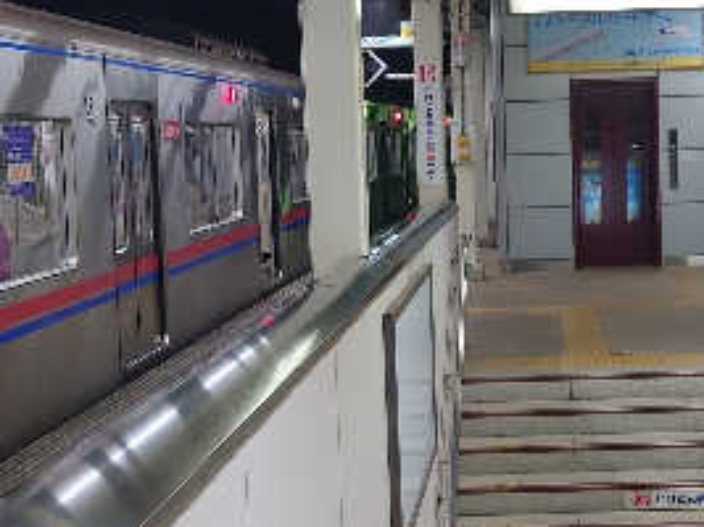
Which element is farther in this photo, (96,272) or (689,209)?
(689,209)

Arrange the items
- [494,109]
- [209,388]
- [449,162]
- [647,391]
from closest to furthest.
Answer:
[209,388]
[647,391]
[449,162]
[494,109]

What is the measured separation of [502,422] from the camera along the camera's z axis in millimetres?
7250

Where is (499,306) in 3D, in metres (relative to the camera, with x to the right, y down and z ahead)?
(1.22, 0.36, 10.38)

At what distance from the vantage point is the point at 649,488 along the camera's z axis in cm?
669

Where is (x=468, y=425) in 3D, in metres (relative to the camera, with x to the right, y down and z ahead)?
(0.67, 0.93, 7.29)

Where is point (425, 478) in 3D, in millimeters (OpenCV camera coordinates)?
(323, 921, 5482)

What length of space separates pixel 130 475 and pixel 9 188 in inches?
144

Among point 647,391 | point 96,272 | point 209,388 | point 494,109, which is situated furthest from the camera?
point 494,109

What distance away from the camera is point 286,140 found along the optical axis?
10131 millimetres

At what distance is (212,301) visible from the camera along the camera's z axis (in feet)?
25.9

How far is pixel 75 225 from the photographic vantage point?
19.0ft

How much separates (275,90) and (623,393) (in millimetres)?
3906

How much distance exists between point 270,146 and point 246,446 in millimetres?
7595

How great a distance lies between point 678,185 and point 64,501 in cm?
1175

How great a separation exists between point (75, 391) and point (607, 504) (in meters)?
2.84

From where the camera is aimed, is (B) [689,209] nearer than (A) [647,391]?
No

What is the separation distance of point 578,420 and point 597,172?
19.6 feet

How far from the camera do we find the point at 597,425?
7153 mm

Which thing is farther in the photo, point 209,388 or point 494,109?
point 494,109

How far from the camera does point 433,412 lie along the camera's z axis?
587cm

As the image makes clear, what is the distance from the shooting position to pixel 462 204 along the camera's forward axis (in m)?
11.5

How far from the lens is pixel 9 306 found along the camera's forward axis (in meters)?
5.05
